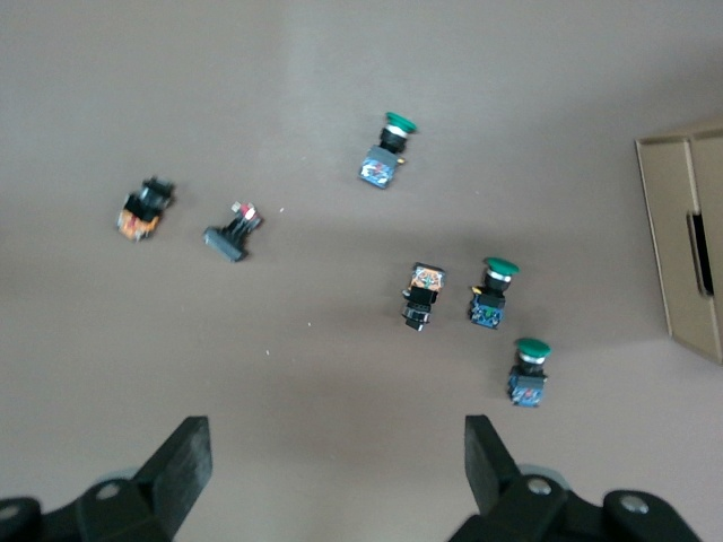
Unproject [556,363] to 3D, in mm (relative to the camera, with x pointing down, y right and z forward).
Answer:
(113, 240, 543)

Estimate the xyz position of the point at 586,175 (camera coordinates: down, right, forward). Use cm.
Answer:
(-11.1, 25.3, 49.4)

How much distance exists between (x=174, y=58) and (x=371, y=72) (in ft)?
0.73

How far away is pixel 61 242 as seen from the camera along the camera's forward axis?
0.55 meters

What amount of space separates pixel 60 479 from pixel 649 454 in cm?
81.4

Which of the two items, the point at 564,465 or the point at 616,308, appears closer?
the point at 616,308

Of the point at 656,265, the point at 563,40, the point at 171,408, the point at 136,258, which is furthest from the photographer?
the point at 171,408

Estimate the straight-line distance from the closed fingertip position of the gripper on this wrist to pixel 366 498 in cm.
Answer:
50.7

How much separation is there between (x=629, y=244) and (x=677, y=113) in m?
0.15

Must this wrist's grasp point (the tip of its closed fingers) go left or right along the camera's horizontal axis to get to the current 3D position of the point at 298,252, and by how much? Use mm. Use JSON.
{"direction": "left", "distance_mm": 69}

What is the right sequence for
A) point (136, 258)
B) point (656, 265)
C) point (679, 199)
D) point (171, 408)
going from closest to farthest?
point (679, 199), point (656, 265), point (136, 258), point (171, 408)

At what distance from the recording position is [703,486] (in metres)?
0.57

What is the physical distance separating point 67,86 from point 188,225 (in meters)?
0.21

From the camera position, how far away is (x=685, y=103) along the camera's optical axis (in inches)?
18.59

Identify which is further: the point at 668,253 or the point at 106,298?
the point at 106,298

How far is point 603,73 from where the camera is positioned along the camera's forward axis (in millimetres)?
470

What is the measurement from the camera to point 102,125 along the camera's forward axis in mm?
512

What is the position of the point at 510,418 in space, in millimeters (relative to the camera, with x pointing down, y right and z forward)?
(189, 188, 563)

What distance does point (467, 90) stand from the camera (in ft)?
1.58

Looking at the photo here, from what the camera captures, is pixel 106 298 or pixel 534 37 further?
pixel 106 298

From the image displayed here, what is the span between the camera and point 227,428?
591 millimetres

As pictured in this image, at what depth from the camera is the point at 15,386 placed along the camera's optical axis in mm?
595

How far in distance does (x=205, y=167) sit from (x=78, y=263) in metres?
0.21

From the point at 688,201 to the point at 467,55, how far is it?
26.9cm

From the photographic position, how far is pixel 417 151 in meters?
0.50

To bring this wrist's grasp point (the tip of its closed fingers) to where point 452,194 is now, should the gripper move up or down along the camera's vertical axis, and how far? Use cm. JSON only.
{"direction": "up", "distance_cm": 15.0}

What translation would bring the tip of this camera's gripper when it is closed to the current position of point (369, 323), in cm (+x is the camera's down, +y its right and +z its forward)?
(0.4, 1.8, 38.2)
